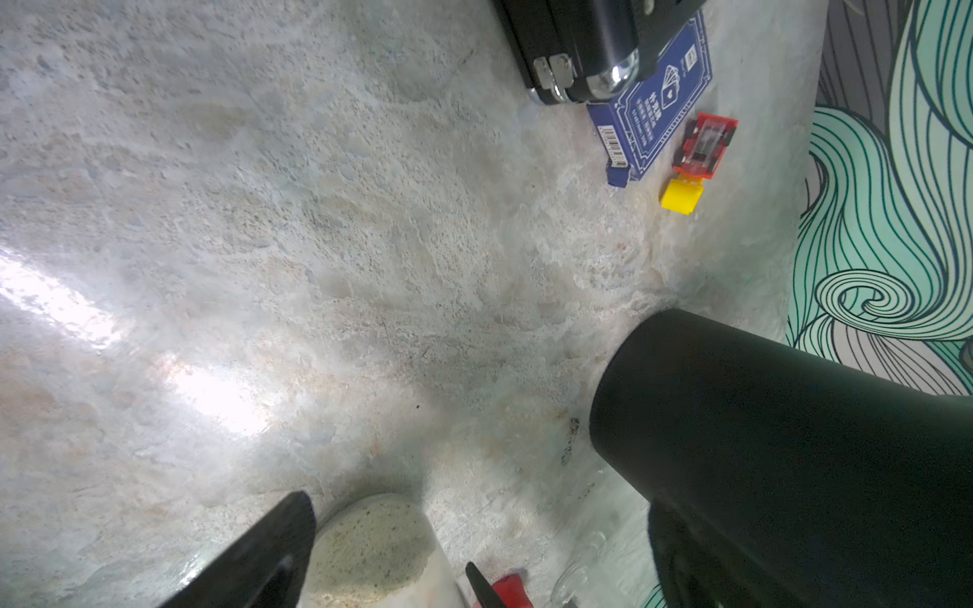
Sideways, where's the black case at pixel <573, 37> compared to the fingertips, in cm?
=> Right by 4.0 cm
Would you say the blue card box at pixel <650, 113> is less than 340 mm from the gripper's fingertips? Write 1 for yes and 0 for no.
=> 1
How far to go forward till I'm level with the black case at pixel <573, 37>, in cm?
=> 11.7 cm
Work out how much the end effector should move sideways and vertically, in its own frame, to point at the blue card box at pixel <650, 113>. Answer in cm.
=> Right by 11.0 cm, then up by 9.5 cm
